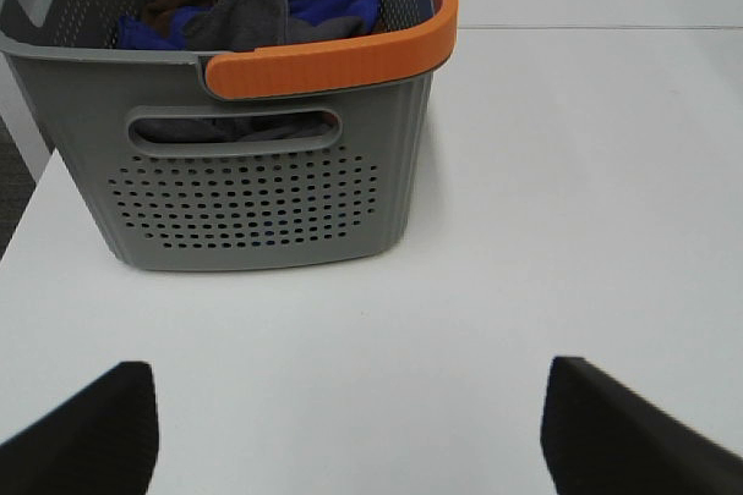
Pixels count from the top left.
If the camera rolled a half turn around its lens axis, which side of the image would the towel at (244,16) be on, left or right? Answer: right
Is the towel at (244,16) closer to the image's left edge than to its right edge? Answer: yes
